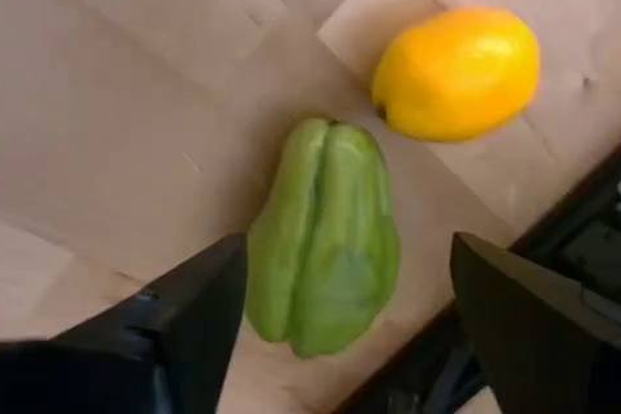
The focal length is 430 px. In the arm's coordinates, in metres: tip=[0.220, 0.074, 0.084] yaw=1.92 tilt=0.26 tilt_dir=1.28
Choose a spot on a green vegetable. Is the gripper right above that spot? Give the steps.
Green vegetable: pixel (325, 238)
Spot straight below the gripper: (313, 154)
Offset right in the image ~ 0.001 m
Offset up in the image ~ -0.028 m
Image right, in the arm's axes = (cos(yaw), sin(yaw)) = (cos(1.92), sin(1.92)) = (-0.342, 0.940)
Image up, in the arm's axes = (-sin(yaw), cos(yaw)) = (-0.940, -0.342)
Move = offset right * image right + offset up * image up = 0.001 * (-0.342, 0.940) + (-0.028) * (-0.940, -0.342) = (0.026, 0.011) m
New position = tip + move = (0.220, 0.074) + (0.026, 0.011) = (0.246, 0.085) m
Distance to move = sqrt(0.026**2 + 0.011**2) = 0.028 m
Lined up (within 0.02 m)? 0.028 >= 0.02, so no
